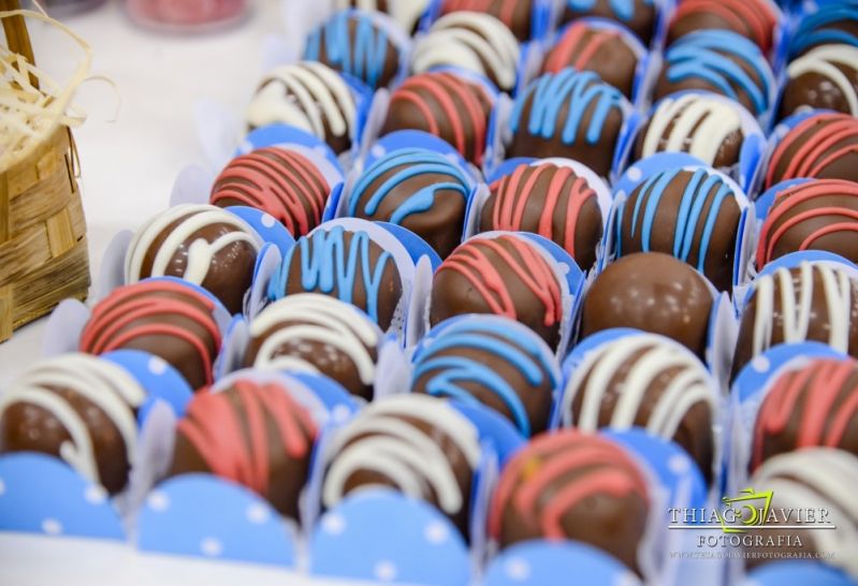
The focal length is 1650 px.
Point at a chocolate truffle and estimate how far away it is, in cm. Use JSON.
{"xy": [572, 496], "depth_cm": 32.4}
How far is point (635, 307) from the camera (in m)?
0.39
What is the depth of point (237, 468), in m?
0.34
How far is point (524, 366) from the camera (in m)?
0.37
